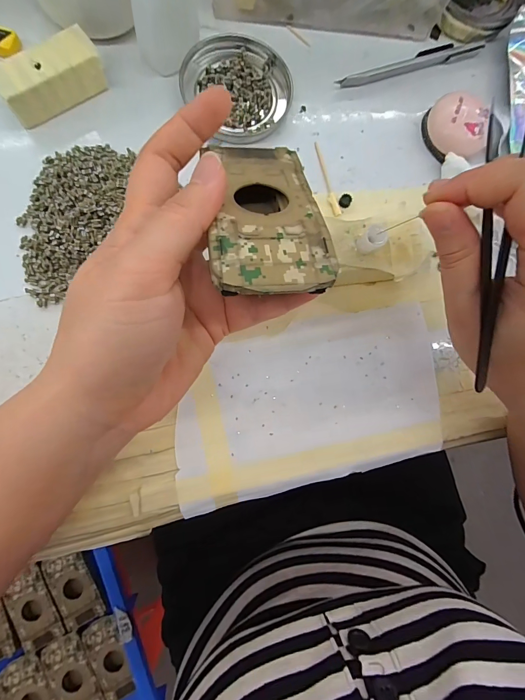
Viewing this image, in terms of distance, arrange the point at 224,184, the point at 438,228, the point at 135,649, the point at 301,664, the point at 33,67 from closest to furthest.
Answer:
the point at 224,184, the point at 438,228, the point at 301,664, the point at 33,67, the point at 135,649

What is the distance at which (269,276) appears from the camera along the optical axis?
130mm

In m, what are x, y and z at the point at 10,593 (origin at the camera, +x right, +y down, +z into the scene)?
(-0.315, 0.304, 0.435)

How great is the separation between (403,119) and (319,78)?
73mm

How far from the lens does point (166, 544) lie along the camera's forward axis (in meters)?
0.40

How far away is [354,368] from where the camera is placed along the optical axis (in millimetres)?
244

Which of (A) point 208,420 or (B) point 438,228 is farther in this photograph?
(A) point 208,420

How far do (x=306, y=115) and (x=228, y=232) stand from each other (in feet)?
0.62

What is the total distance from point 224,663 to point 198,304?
202 mm

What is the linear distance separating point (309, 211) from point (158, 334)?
0.08 m

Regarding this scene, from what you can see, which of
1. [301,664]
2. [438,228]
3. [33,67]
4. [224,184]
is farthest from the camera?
[33,67]

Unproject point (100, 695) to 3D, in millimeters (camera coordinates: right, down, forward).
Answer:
(-203, 432, 435)

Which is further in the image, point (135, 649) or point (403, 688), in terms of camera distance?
point (135, 649)

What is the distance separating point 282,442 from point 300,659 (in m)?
0.12

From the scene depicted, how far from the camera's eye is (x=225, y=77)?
254mm

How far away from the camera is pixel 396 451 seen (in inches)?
9.54

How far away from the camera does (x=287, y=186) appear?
0.532 feet

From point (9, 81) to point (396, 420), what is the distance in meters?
0.33

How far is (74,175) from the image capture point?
0.23 m

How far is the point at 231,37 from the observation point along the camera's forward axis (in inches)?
10.12

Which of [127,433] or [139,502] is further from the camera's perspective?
[139,502]

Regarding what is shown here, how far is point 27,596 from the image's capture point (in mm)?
440

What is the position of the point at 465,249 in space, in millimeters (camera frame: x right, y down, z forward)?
(93, -46, 160)
